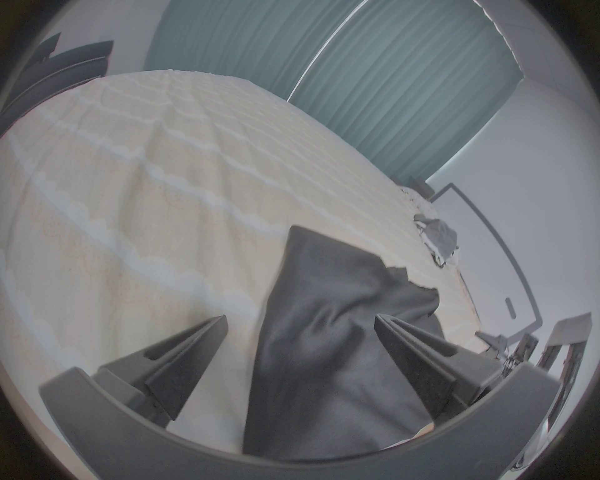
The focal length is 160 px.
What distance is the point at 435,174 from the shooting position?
143.7cm

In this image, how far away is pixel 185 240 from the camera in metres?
0.098

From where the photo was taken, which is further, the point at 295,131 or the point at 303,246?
the point at 295,131

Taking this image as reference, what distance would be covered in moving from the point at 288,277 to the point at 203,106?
13.89 inches

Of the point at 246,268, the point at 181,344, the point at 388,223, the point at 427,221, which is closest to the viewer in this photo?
the point at 181,344

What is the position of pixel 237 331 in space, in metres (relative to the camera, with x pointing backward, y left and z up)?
(-0.084, 0.037, -0.054)

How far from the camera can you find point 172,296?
0.241ft

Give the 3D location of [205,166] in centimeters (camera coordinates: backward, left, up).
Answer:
(-14.7, 9.9, 7.8)

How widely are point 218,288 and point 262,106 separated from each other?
0.586 m

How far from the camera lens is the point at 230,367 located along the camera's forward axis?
7.0 cm

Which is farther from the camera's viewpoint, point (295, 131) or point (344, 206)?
point (295, 131)

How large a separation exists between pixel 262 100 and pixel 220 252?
694 mm

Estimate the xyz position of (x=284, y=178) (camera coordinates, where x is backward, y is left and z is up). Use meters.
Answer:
(-0.222, 0.021, 0.088)

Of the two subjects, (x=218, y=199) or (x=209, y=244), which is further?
(x=218, y=199)

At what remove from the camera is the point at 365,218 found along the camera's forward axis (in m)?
0.316

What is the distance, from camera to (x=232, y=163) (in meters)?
0.175

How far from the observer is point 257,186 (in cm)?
17.8

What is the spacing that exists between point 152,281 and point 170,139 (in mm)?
168

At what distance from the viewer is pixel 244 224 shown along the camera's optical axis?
0.139 m

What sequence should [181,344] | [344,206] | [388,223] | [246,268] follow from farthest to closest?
1. [388,223]
2. [344,206]
3. [246,268]
4. [181,344]

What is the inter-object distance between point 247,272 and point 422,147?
2.020 metres

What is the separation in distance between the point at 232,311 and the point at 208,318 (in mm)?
15

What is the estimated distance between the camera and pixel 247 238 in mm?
132
